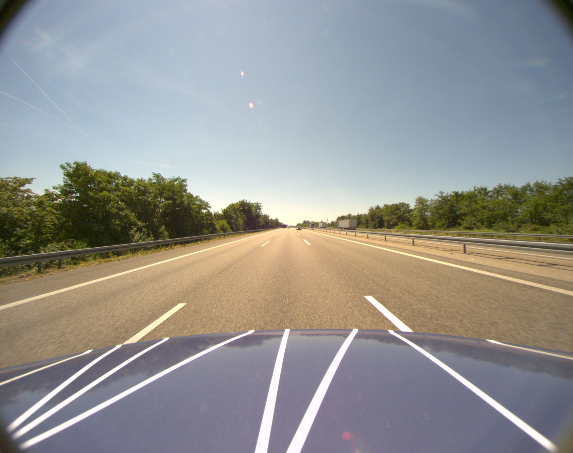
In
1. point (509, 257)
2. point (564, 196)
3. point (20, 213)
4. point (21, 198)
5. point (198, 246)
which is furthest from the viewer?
point (564, 196)

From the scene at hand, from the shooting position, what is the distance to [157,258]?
11869 millimetres

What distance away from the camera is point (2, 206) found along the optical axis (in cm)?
1036

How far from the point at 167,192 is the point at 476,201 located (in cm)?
4713

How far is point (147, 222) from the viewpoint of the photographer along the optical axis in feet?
62.1

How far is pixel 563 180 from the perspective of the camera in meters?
21.9

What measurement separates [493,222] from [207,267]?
42253 mm

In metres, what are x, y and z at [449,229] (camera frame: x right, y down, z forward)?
(29.88, 0.04, 37.01)

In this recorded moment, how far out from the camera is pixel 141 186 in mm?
19914

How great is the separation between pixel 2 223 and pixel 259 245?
45.3 feet

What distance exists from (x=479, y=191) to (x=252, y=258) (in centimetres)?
4258

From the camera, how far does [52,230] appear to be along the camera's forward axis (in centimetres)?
1480

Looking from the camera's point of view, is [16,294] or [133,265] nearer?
[16,294]

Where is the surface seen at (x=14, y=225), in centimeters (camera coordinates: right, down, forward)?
(-1414, -14, 1040)

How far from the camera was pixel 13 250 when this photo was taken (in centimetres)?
986

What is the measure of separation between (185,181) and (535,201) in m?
45.3

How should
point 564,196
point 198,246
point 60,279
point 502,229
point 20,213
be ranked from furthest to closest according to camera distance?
1. point 502,229
2. point 564,196
3. point 198,246
4. point 20,213
5. point 60,279

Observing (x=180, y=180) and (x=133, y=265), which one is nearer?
(x=133, y=265)

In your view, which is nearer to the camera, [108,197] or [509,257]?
[509,257]

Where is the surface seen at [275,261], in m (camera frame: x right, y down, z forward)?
(-0.56, 1.54, 9.53)

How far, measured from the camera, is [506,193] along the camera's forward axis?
30201 mm

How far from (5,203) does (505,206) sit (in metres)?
49.9

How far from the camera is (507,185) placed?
33032 millimetres
